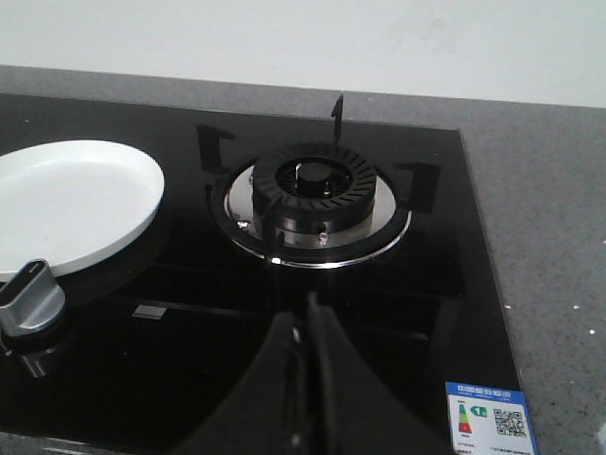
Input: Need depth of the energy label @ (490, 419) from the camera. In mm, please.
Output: 286 millimeters
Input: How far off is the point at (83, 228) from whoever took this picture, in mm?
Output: 398 millimeters
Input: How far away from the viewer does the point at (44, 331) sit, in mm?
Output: 318 millimeters
